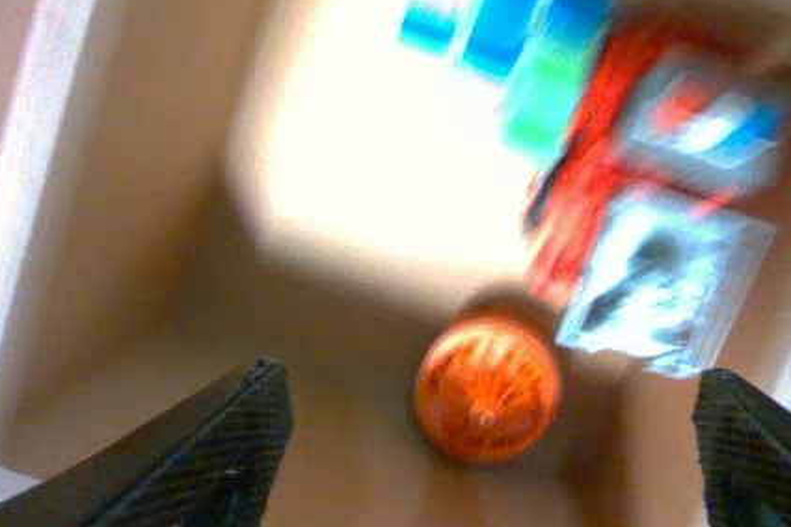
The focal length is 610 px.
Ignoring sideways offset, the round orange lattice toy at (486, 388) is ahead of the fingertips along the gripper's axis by 9 cm.
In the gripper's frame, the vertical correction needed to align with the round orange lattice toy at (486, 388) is 8 cm down.
